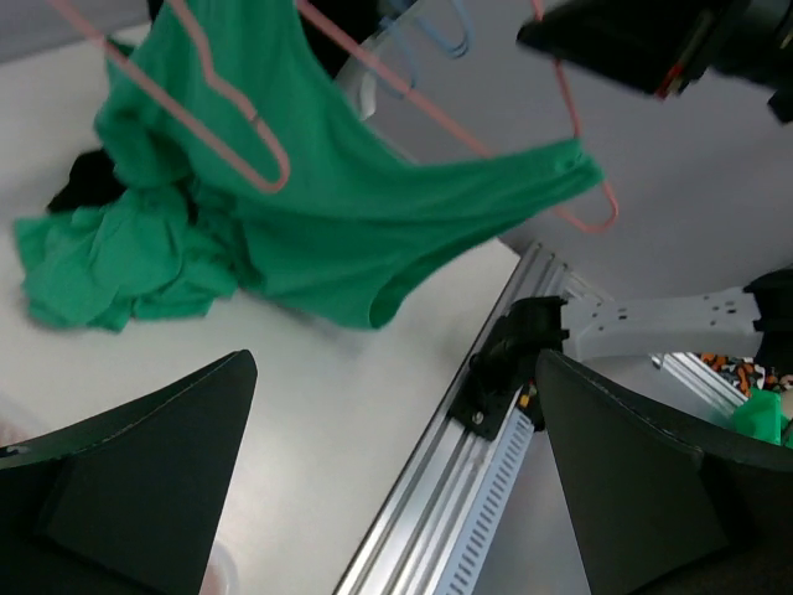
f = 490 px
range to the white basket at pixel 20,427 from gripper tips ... 338 mm
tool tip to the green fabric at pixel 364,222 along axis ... 251 mm
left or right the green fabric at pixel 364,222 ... left
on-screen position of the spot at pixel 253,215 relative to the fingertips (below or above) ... above
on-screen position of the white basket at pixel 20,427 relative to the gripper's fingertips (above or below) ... below
